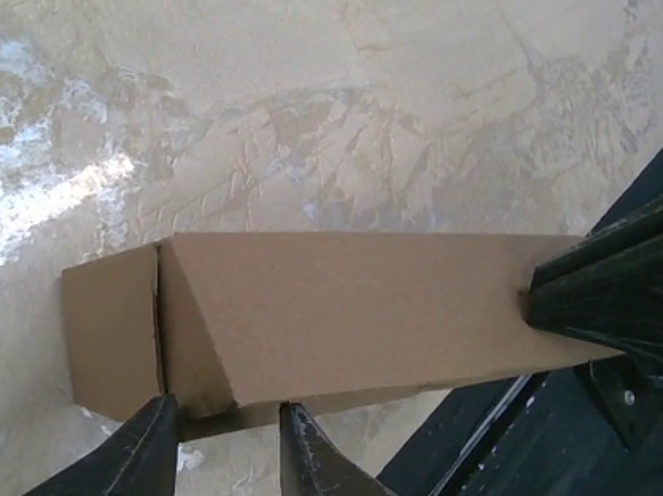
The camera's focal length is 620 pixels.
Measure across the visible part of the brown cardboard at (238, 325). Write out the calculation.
Physical size ~ 16.5 cm
Edges: (71, 356), (532, 272)
Apparent size = sqrt((532 - 71)**2 + (356 - 272)**2) = 469 px
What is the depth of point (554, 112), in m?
0.416
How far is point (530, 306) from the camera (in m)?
0.199
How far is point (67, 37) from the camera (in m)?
0.250
